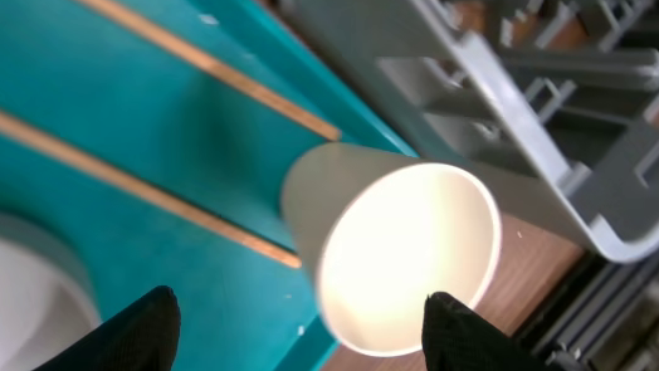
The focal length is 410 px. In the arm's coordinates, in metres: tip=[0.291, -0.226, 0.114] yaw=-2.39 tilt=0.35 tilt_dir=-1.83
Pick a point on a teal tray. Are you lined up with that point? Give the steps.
Teal tray: at (4, 38)
Where the gripper would land: (232, 170)
Gap right in the picture ~ -0.088 m
Gap up in the picture ~ 0.062 m
Picture right, in the arm's axes = (cos(yaw), sin(yaw)) = (cos(-2.39), sin(-2.39)) = (-0.731, -0.683)
Picture up, in the arm's axes = (-sin(yaw), cos(yaw)) = (0.683, -0.731)
Move = gap right * picture right + gap up * picture up = -0.088 * (-0.731, -0.683) + 0.062 * (0.683, -0.731) = (0.107, 0.015) m
Target = tip + move = (0.291, -0.226) + (0.107, 0.015) = (0.398, -0.211) m
Length of the move = sqrt(0.107**2 + 0.015**2) = 0.108 m
Lined up (within 0.02 m)? 0.108 >= 0.02, so no
